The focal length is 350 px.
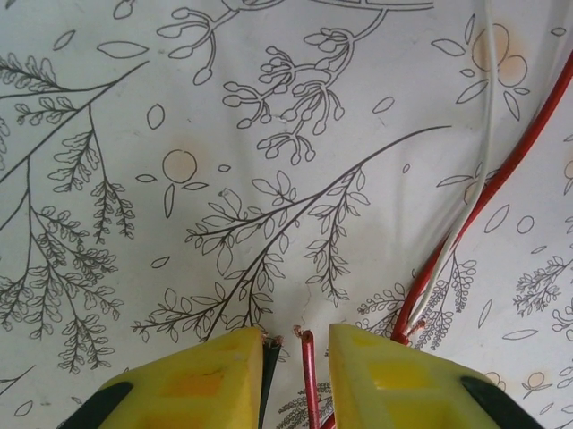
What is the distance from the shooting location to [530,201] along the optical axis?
113 millimetres

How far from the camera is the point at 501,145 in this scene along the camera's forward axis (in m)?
0.11

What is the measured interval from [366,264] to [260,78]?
2.47 inches

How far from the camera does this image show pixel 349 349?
76mm

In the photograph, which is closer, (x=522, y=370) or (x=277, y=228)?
(x=277, y=228)

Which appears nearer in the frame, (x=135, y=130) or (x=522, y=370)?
(x=135, y=130)

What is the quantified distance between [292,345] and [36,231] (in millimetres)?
80

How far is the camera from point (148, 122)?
90mm

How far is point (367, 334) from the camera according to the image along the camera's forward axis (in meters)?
0.08

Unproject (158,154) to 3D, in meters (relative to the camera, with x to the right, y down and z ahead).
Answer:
(-0.035, -0.016, 0.092)

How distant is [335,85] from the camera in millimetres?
95

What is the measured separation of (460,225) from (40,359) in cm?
13.3

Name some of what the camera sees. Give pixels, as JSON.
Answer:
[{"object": "white strand", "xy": [488, 134]}, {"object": "black wire", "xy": [269, 375]}]

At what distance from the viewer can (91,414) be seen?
0.185ft

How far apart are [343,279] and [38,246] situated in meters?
0.09

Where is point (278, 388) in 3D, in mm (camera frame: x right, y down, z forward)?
(-4, 57, 114)

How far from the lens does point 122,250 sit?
0.315ft

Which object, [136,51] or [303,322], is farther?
[303,322]
